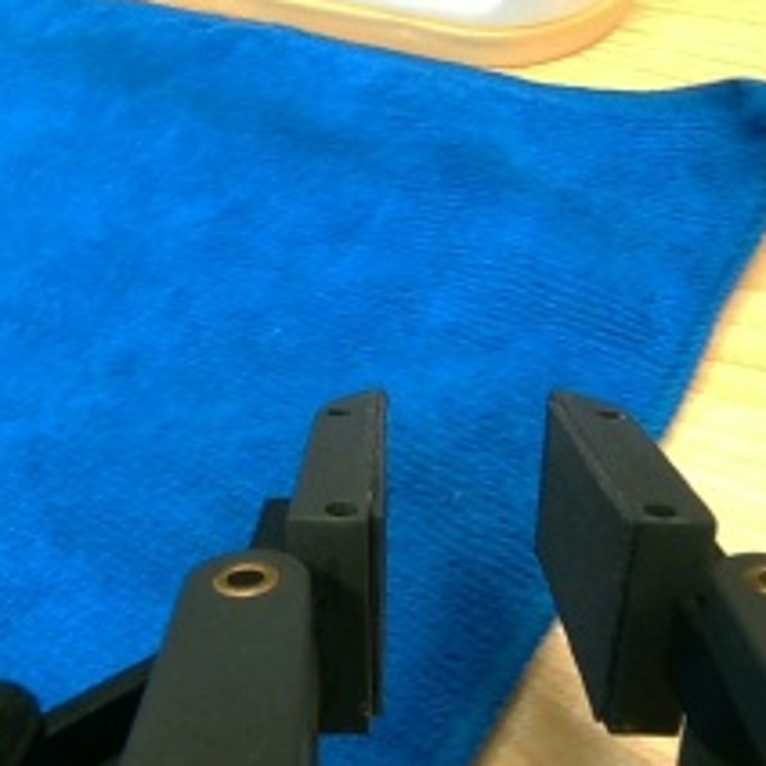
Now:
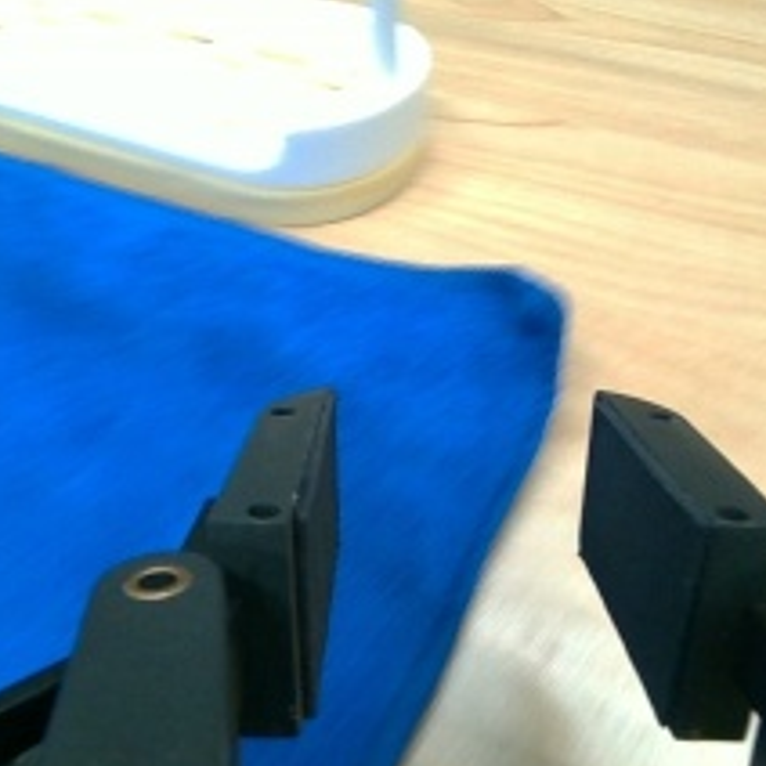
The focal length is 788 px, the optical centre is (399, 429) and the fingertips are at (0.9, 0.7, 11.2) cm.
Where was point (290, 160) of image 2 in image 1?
out of view
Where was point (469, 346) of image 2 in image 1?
[690, 157]
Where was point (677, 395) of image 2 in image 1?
out of view
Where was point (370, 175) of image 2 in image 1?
[582, 13]
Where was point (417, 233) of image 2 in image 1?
[626, 68]
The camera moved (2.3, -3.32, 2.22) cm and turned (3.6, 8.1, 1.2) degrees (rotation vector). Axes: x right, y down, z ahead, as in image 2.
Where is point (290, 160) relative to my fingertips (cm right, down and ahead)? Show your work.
Match in image 1: out of view, so can't triangulate
Estimated depth: about 18.1 cm
Right of the camera = (x - centre x) * depth / focal length = (290 - 399) * 18.1 / 788 = -2.5 cm
Down from the camera = (y - centre y) * depth / focal length = (160 - 429) * 18.1 / 788 = -6.2 cm
From the fingertips = (right, down, depth) - fingertips = (-2.5, -6.2, 18.1) - (0.9, 0.7, 11.2) = (-3.4, -6.9, 6.9) cm
Between the fingers? no
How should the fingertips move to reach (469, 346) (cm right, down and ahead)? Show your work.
Match in image 1: (690, 157)
Lens distortion: small
Without the rotation = (690, 157) rotated by (-3.6, -8.1, -1.2) degrees = (560, 216)
Shift in y = 216 - 346 = -130 px
Pixels from centre = 216 - 429 = -213 px
Depth = (focal length * move down - pixels from centre * move ahead) / shift = (788 * (-3.32) - (-213) * 2.22) / (-130) = (-2616.16 - (-472.86)) / (-130) = -2143.3 / (-130) = 16.5 cm
Right of the camera = (x - centre x) * depth / focal length = (469 - 399) * 16.5 / 788 = 1.5 cm
Down from the camera = (y - centre y) * depth / focal length = (346 - 429) * 16.5 / 788 = -1.7 cm
From the fingertips = (right, down, depth) - fingertips = (1.5, -1.7, 16.5) - (0.9, 0.7, 11.2) = (0.6, -2.4, 5.3) cm
Between the fingers? no
